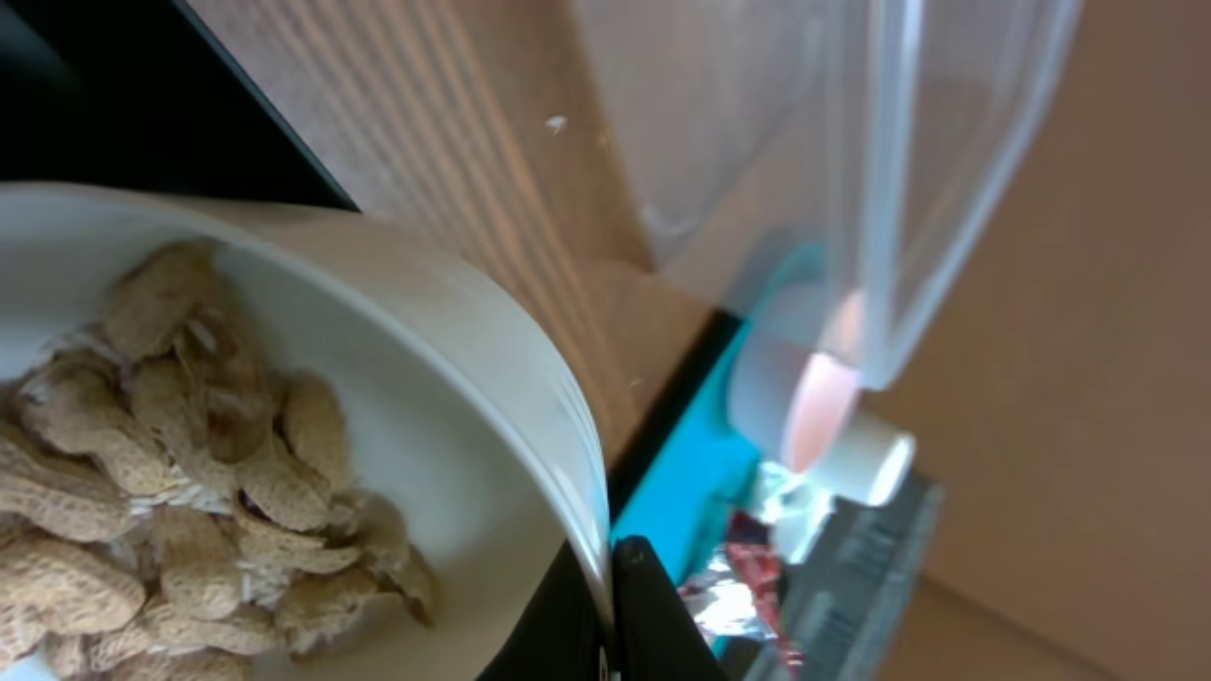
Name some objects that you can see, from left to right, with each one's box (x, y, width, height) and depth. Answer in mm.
peanut: [0, 424, 132, 119], 103 mm
peanut: [0, 535, 146, 99], 107 mm
peanut: [17, 361, 161, 135], 100 mm
peanut: [87, 619, 66, 54], 115 mm
peanut: [102, 242, 112, 119], 99 mm
peanut: [131, 359, 106, 135], 105 mm
peanut: [140, 598, 140, 58], 122 mm
peanut: [153, 507, 89, 113], 115 mm
peanut: [276, 568, 123, 90], 126 mm
clear plastic container: [577, 0, 502, 390], 139 mm
red candy wrapper: [681, 511, 123, 166], 397 mm

